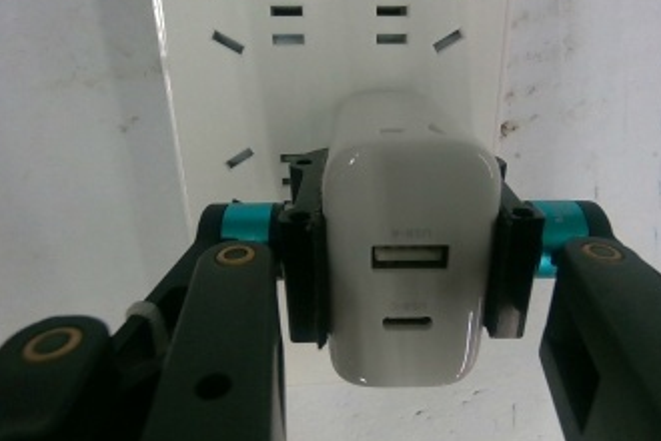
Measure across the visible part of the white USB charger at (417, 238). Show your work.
Actual size ≈ 3.1 cm
Endpoints: (327, 238), (491, 238)
Size in the image = 491 - 327 = 164 px
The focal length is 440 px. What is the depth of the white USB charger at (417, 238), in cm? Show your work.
Distance = focal length · actual size / size in the image = 440 · 3.1 / 164 = 8.3 cm
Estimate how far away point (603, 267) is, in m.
0.072
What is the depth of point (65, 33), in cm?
12.4
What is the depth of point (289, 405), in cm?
18.2
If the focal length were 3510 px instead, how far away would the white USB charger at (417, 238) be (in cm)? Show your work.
Distance = focal length · actual size / size in the image = 3510 · 3.1 / 164 = 66.3 cm
